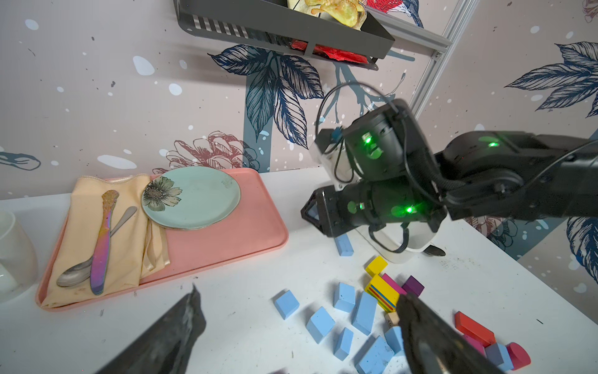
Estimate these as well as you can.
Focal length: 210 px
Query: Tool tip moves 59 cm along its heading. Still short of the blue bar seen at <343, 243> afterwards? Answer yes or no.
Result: no
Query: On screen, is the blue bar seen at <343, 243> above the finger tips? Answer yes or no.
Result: yes
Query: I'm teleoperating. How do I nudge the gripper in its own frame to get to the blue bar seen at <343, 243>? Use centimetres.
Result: right by 10.2 cm, down by 23.8 cm and forward by 29.8 cm
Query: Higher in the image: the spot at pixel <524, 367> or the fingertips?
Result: the fingertips
